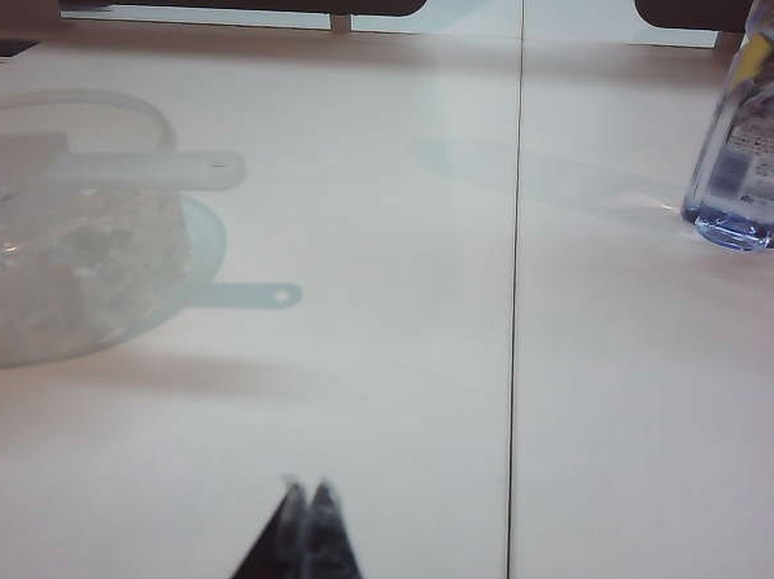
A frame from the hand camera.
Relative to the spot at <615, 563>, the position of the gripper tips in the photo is higher.
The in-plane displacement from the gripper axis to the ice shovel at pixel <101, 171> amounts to 116 millimeters to the left and 23 millimeters down.
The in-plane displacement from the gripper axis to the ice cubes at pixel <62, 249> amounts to 126 millimeters to the left and 46 millimeters down.
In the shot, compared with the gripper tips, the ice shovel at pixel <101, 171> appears higher.
